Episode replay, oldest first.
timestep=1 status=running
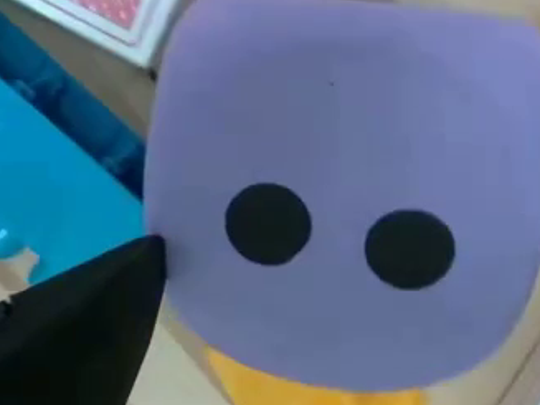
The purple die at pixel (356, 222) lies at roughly 10.4 cm from the camera.
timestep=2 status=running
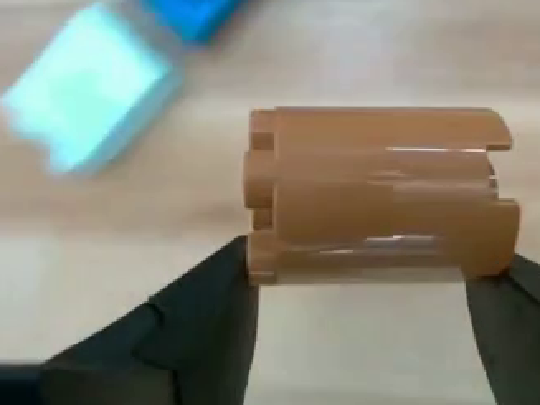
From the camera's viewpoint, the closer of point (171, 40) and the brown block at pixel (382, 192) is the brown block at pixel (382, 192).
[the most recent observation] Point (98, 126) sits 15.9 cm from the camera.
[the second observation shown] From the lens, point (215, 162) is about 16.5 cm away.
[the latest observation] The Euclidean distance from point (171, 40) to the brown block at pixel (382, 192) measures 10.8 cm.
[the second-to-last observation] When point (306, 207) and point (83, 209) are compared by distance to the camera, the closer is point (306, 207).
